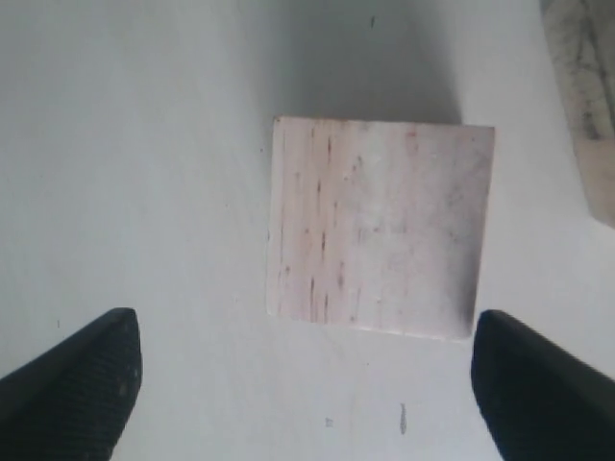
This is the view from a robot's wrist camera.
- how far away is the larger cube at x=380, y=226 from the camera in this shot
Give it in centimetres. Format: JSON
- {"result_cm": 13.2}
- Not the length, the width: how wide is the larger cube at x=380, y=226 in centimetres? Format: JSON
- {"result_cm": 6.0}
